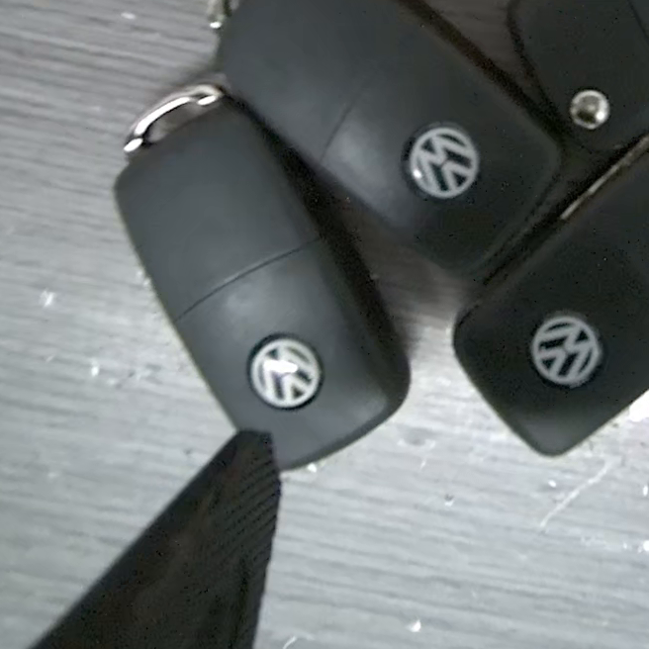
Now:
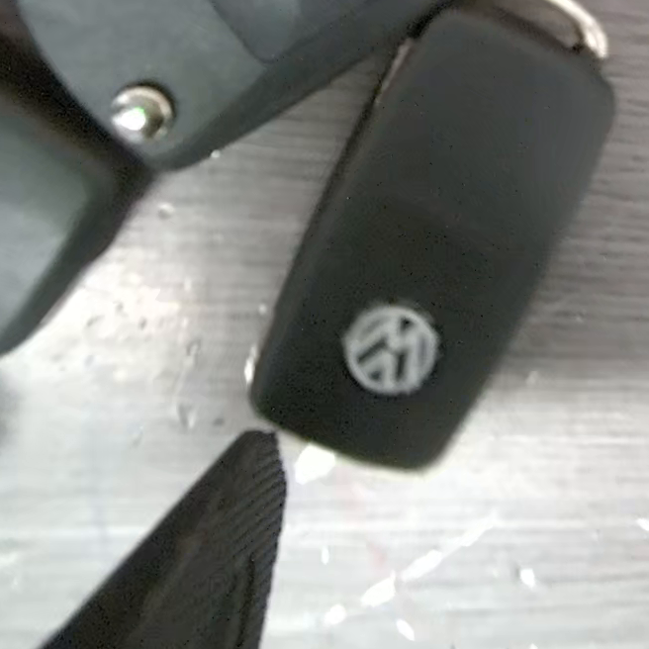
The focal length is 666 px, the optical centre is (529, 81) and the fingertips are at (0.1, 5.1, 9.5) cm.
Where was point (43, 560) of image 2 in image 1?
[442, 449]
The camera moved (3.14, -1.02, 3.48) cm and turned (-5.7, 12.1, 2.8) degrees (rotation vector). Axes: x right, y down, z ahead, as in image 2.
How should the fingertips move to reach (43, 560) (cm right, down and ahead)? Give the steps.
In image 1: (442, 449)
Lens distortion: small
Without the rotation = (442, 449) rotated by (5.7, -12.1, -2.8) degrees = (318, 389)
Parallax in x = 318 − 43 = 275 px
Pixels from centre = 318 − 529 = -211 px
Depth = (focal length × move right − pixels from centre × move ahead) / parallax = (666 × 3.14 − (-211) × 3.48) / 275 = (2091.24 − (-734.28)) / 275 = 2825.52 / 275 = 10.3 cm
Right of the camera ≈ -7.5 cm
Down from the camera ≈ 6.9 cm
Offset = (right, down, depth) − fingertips = (-7.5, 6.9, 10.3) − (0.1, 5.1, 9.5) = (-7.6, 1.8, 0.8) cm
Would the fingertips close on that exact spot? no
